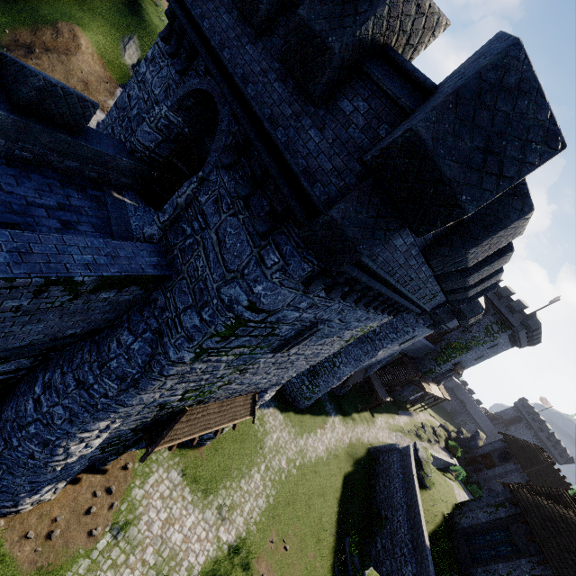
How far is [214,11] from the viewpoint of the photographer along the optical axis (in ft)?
22.4

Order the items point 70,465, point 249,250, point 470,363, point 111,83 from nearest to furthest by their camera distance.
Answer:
point 249,250 < point 70,465 < point 111,83 < point 470,363

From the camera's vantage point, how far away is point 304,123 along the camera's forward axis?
486 cm

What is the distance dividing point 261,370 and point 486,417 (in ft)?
285

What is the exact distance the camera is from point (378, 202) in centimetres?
404

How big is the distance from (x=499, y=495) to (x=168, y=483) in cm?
2945

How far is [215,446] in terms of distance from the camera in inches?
685

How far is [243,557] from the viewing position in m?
14.9

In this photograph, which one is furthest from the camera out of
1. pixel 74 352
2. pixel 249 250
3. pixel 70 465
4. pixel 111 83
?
pixel 111 83

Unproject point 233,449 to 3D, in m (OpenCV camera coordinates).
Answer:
(-3.46, 10.25, 18.28)

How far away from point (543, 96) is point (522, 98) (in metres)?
0.21

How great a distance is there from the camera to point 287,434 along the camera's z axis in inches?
907

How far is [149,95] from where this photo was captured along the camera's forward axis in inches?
348

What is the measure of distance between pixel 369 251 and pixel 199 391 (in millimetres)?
7904

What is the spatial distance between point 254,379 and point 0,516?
9.32 m

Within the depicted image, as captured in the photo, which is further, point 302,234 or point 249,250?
point 249,250

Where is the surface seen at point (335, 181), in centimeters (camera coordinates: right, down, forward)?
(72, -162, 437)

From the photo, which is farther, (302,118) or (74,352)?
(74,352)

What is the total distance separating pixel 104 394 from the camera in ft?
23.7

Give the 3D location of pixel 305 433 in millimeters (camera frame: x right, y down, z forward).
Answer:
(1518, 12570, 24906)

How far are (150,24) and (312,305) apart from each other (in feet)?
150

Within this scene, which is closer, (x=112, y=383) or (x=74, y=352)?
(x=112, y=383)

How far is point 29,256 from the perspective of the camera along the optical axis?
15.0 feet
